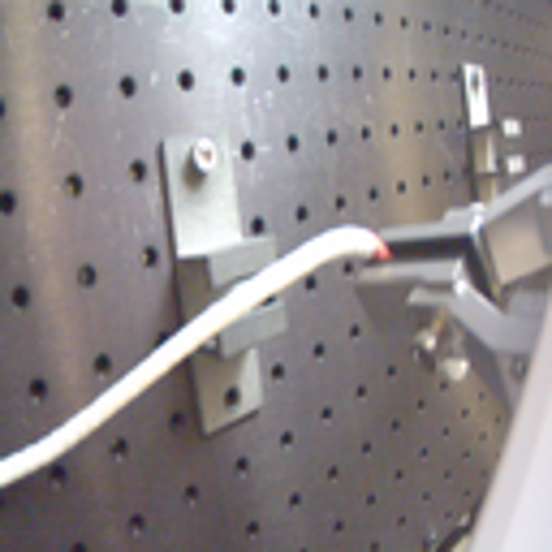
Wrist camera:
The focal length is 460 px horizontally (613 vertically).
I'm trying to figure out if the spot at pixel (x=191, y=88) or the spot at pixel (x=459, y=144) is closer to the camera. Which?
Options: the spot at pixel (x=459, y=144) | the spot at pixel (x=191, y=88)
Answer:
the spot at pixel (x=191, y=88)
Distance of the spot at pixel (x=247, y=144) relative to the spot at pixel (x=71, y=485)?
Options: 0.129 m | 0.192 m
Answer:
0.129 m
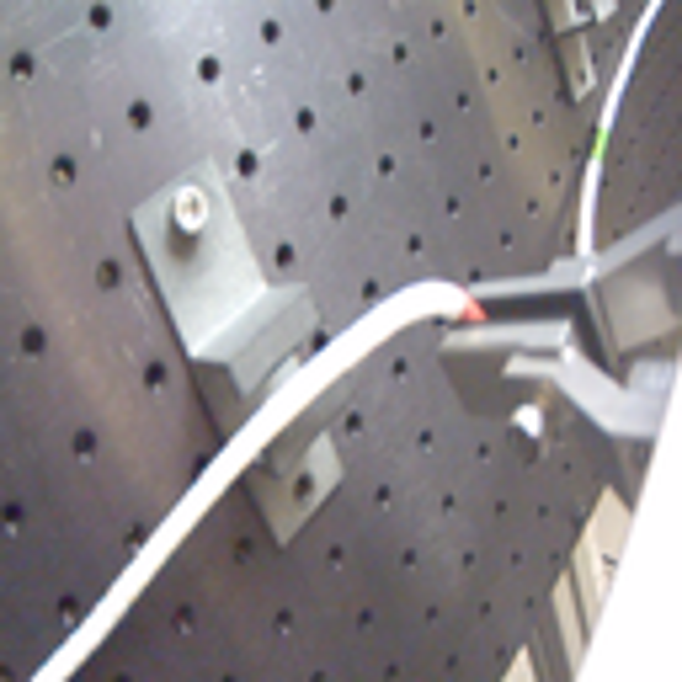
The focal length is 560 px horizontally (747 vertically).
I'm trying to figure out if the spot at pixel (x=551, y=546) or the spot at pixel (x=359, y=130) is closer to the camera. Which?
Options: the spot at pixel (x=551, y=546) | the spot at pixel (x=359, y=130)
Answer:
the spot at pixel (x=359, y=130)
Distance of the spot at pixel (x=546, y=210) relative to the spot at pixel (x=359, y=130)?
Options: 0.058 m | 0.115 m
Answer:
0.115 m
